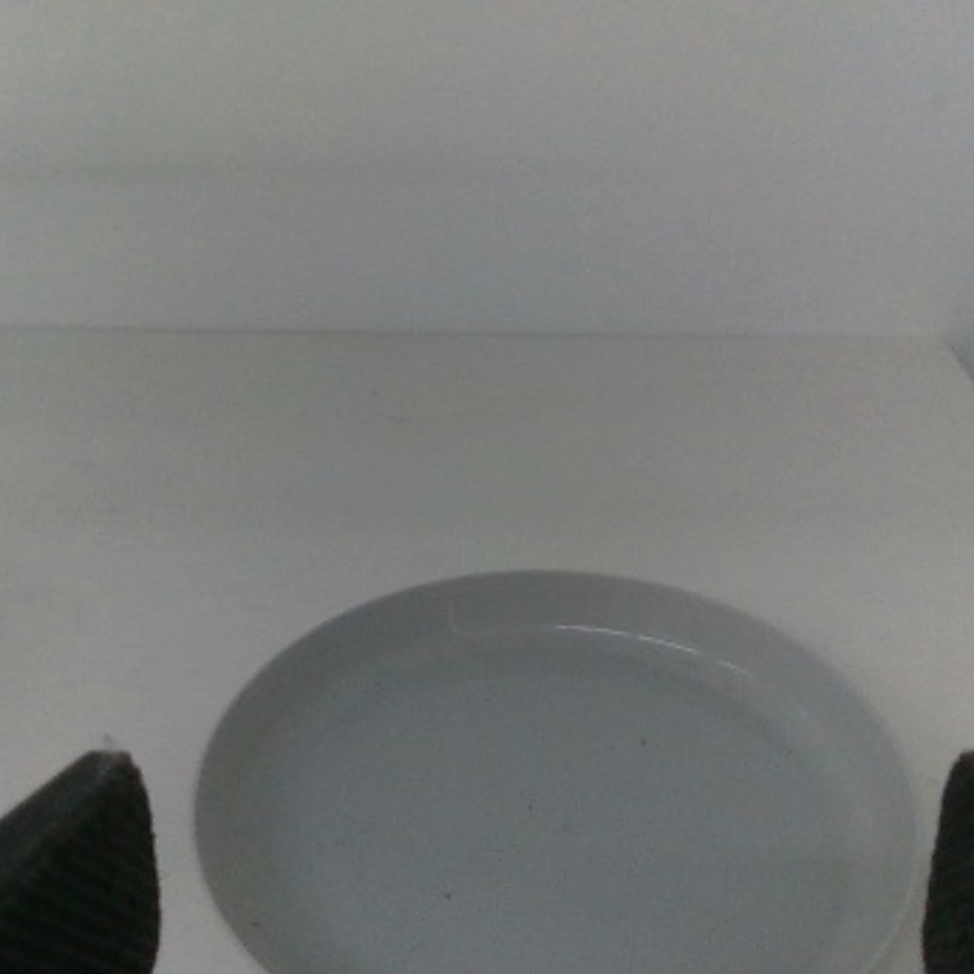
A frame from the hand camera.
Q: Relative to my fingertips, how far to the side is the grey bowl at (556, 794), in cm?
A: Right by 1.5 cm.
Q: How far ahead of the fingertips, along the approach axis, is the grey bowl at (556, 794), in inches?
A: About 8.1 in.
